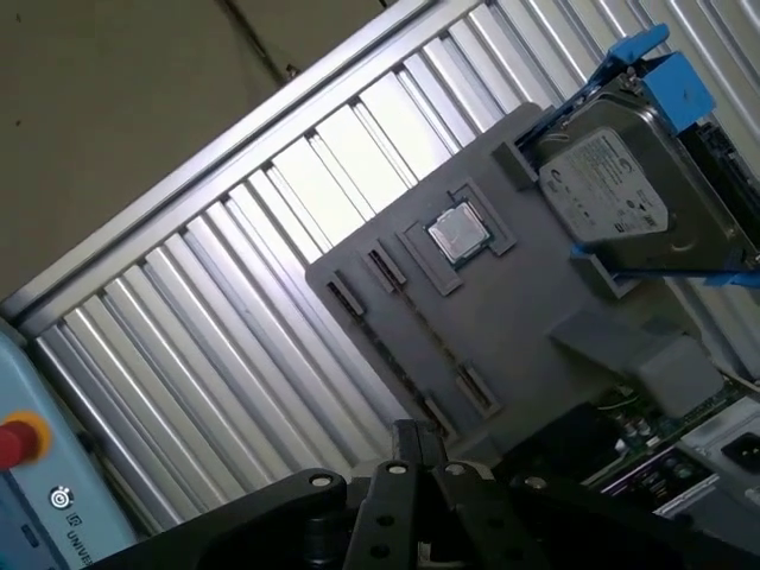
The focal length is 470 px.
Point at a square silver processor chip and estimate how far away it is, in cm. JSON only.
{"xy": [460, 234], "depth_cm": 32.1}
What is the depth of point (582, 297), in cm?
33.3
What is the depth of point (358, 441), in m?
0.352
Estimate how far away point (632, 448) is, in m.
0.272
